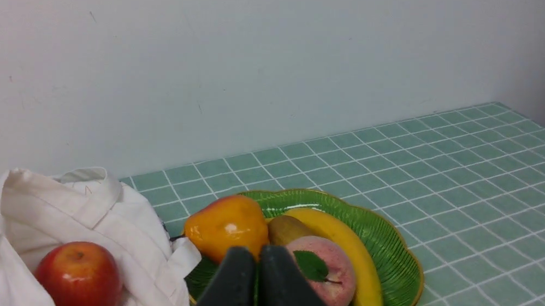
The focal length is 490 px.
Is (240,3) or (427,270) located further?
(240,3)

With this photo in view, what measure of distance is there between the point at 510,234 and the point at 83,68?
1.834 ft

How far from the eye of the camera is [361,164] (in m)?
0.753

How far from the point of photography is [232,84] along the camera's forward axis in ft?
2.283

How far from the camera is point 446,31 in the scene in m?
0.841

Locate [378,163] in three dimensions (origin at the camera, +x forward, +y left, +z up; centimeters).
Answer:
(75.9, -16.1, -1.6)

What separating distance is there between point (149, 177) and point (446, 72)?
1.805 feet

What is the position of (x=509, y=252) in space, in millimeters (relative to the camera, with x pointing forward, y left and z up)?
(596, -278, -117)

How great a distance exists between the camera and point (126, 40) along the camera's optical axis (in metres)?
0.596

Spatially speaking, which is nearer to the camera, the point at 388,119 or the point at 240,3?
the point at 240,3

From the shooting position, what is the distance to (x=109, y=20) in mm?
576

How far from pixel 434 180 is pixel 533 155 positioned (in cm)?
20.6

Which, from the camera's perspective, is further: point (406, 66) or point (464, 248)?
point (406, 66)

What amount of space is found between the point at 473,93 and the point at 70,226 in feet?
2.523

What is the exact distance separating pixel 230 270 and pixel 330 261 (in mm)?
363

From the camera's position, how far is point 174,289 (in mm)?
445

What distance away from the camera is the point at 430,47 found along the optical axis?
841 mm

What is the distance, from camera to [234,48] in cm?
67.0

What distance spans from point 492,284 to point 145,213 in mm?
378

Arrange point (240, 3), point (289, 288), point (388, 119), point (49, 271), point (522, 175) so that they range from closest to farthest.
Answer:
point (289, 288)
point (49, 271)
point (240, 3)
point (522, 175)
point (388, 119)

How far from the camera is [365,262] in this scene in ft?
1.663

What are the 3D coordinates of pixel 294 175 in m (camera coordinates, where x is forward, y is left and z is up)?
(0.716, -0.031, -0.033)

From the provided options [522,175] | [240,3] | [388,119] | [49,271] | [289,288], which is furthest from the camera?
[388,119]
